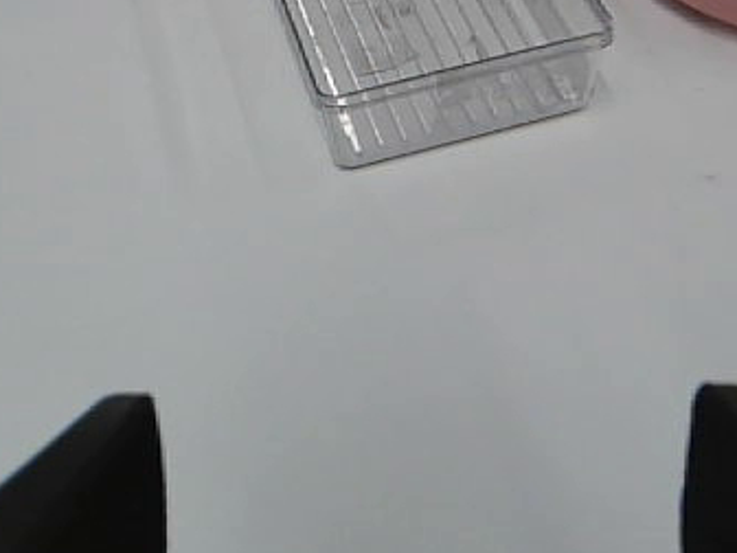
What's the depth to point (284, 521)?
approximately 382 mm

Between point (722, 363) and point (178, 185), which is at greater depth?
point (178, 185)

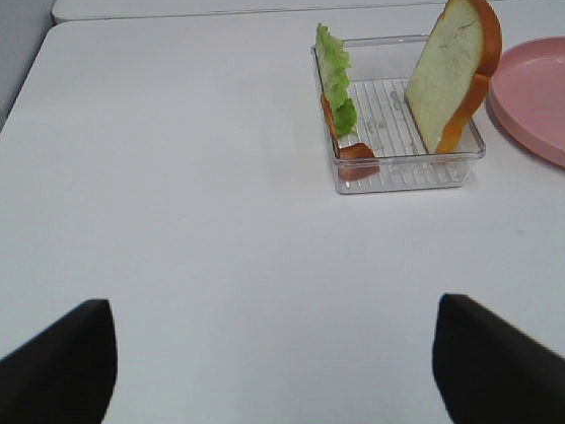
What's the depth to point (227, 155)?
approximately 511 mm

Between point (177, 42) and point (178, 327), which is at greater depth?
point (177, 42)

